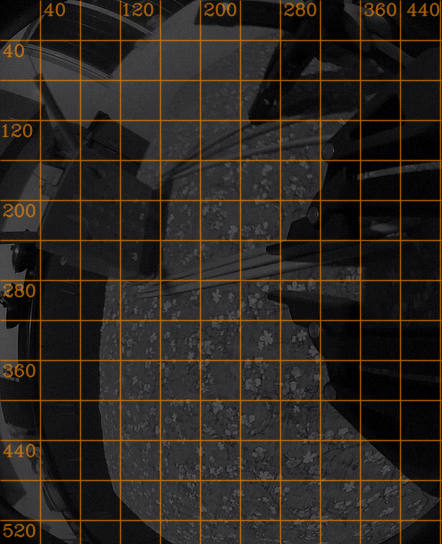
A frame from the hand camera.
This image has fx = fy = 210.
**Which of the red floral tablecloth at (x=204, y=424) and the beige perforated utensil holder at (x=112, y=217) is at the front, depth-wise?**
It's the red floral tablecloth.

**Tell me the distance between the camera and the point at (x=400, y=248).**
The point at (x=400, y=248) sits about 9.3 centimetres away.

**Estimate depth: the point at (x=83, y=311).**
108.0 centimetres.

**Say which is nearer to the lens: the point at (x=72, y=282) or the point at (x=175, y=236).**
The point at (x=175, y=236) is closest.

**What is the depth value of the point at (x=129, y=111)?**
135.8 centimetres or so.

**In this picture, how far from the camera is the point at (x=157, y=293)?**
Looks like 22.8 centimetres.

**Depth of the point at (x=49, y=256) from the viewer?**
It's 95.2 centimetres away.

